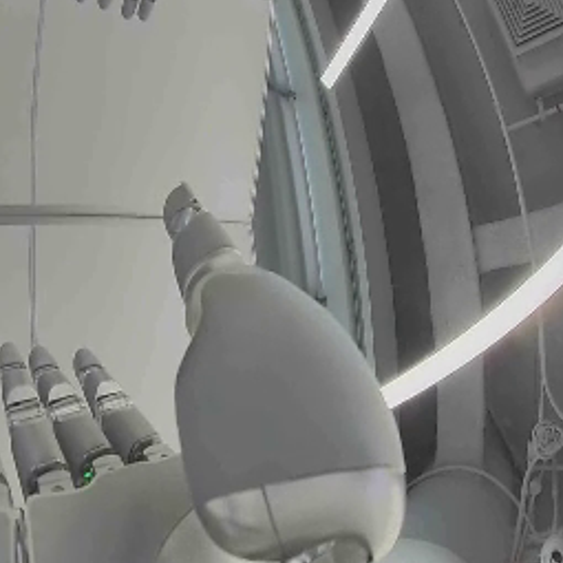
Q1. Estimate, in the real 3D scene, the distance from the spot at pixel x=179, y=54 to the spot at pixel x=398, y=171. Report lengths in cm.
A1. Approx. 174 centimetres.

Q2. What depth would a depth sensor at the camera report for the spot at pixel x=153, y=126, in cm?
A2. Approx. 92 centimetres.

Q3. Along the viewing direction, how far away is the spot at pixel x=25, y=91, in cm?
A3. Approx. 59 centimetres.

Q4. ok so the spot at pixel x=179, y=54 and the spot at pixel x=398, y=171, which one is further away from the camera in this shot
A4. The spot at pixel x=398, y=171.

Q5. What depth would a depth sensor at the camera report for the spot at pixel x=347, y=96, in cm?
A5. Approx. 228 centimetres.

Q6. Tell me the distance from the viewpoint to the spot at pixel x=316, y=109. Report lengths in cm.
A6. Approx. 233 centimetres.

Q7. Distance from the spot at pixel x=347, y=96 to the spot at pixel x=25, y=91, in cm?
A7. Approx. 225 centimetres.

